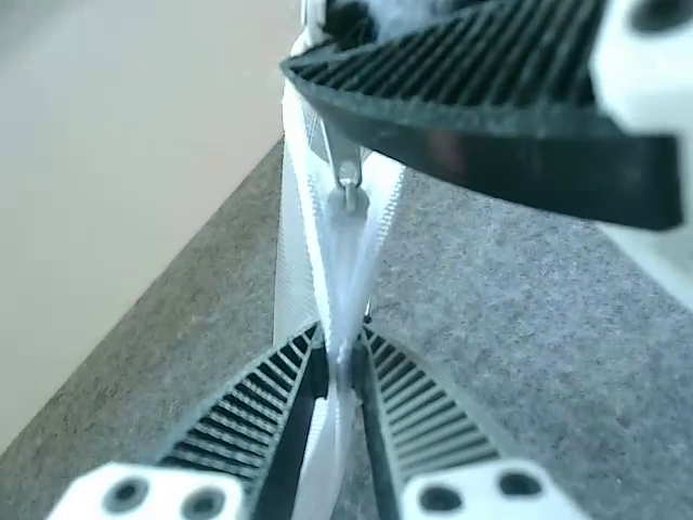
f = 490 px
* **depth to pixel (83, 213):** 431 millimeters.
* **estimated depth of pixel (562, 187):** 61 millimeters.
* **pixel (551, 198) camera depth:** 63 millimeters.
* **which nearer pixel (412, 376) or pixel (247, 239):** Pixel (412, 376).
